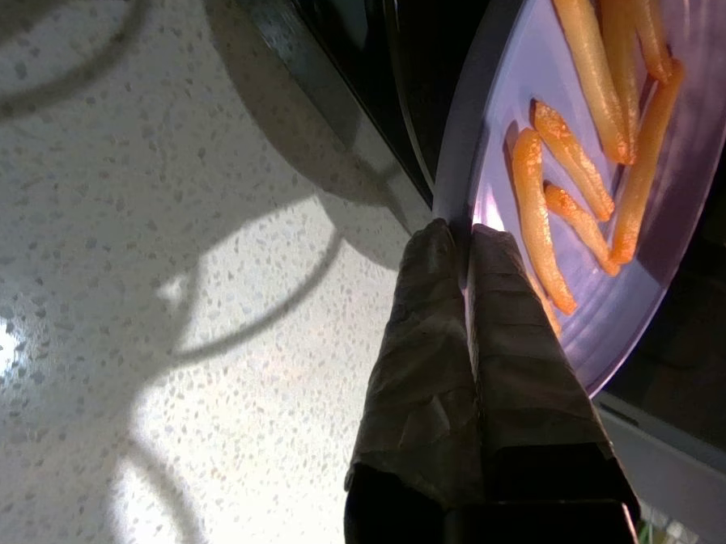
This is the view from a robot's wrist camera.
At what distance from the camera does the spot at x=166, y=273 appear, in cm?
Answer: About 19.9 centimetres.
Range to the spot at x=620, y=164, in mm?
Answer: Around 201 millimetres.
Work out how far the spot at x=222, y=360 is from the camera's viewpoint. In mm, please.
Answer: 228 millimetres or so.
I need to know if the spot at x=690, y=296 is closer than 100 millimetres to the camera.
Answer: No.
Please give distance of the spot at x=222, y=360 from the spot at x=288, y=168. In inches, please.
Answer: Approximately 3.3 inches.
